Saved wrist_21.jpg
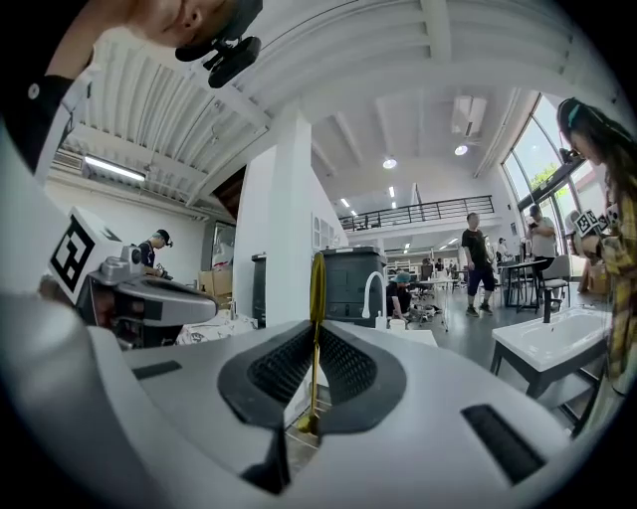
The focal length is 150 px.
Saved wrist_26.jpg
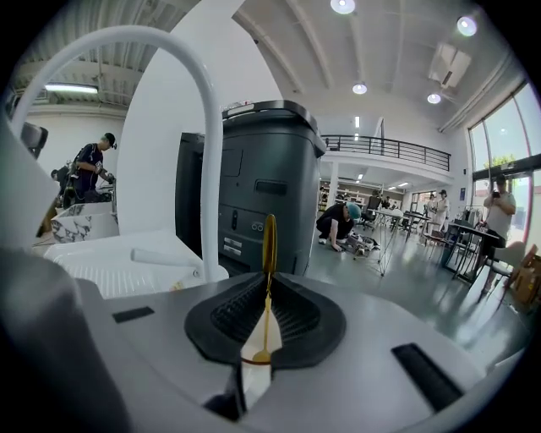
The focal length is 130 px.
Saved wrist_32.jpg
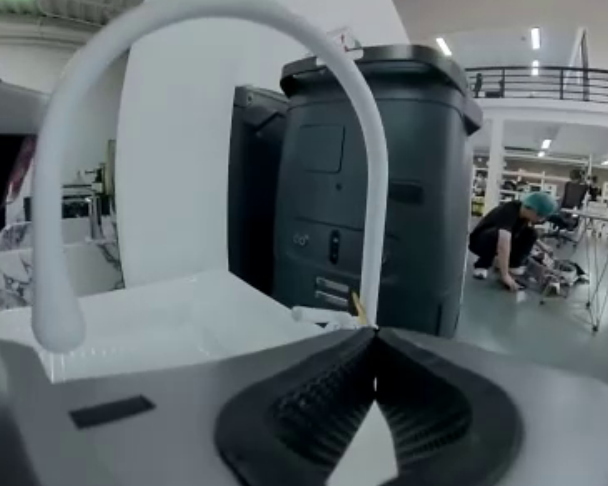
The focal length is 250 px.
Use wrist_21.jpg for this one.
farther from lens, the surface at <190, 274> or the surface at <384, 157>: surface at <384, 157>
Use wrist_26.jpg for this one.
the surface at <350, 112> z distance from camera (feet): 12
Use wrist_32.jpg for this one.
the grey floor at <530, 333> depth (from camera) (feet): 3
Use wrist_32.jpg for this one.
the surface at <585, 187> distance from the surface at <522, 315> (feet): 9
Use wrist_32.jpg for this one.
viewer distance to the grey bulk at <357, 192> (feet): 2
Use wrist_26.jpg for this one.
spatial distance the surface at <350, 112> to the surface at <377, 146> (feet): 6
